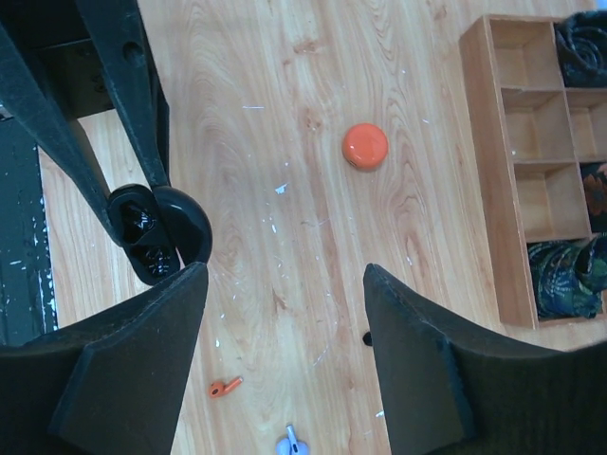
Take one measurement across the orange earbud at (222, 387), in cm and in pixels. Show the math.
Actual size: about 3.1 cm
Endpoints: (208, 391), (241, 383)
Size in the image = sqrt((241 - 208)^2 + (391 - 383)^2) = 34 px
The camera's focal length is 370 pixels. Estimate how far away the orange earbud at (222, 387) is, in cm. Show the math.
Depth = focal length * actual size / size in the image = 370 * 3.1 / 34 = 33.7 cm
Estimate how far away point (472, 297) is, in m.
0.41
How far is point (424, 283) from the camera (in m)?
0.40
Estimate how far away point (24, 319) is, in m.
0.33
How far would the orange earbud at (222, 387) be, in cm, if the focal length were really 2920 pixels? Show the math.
Depth = focal length * actual size / size in the image = 2920 * 3.1 / 34 = 266.2 cm
